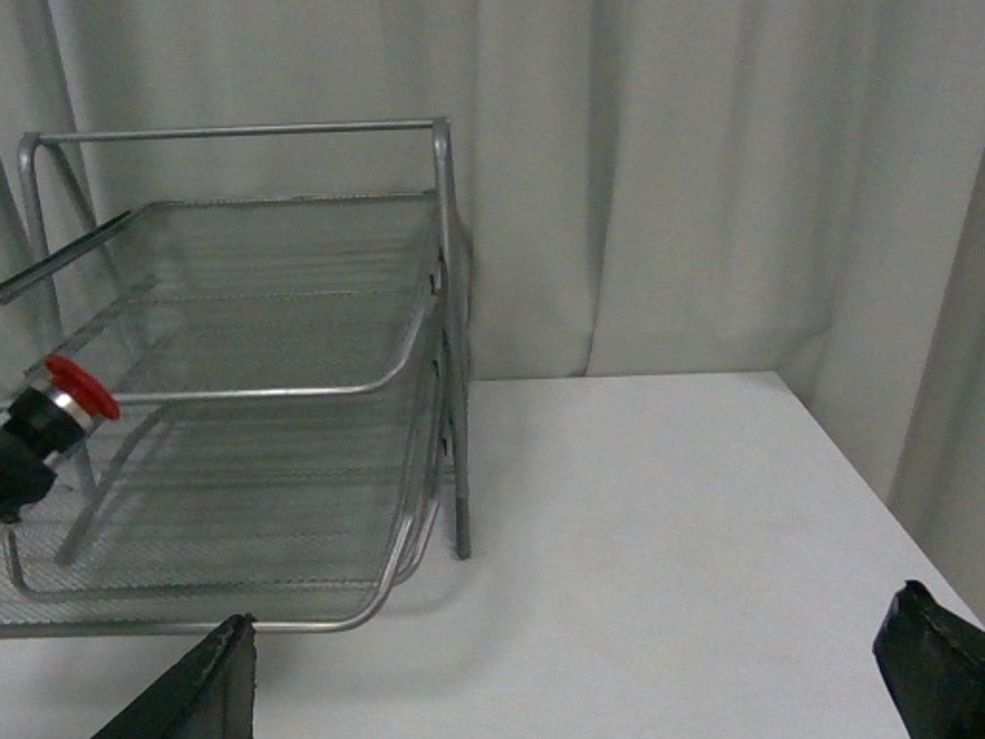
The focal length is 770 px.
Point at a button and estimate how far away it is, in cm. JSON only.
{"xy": [81, 389], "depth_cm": 30.6}
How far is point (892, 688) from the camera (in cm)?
9.5
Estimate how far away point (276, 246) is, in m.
0.65
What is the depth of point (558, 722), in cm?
41.2
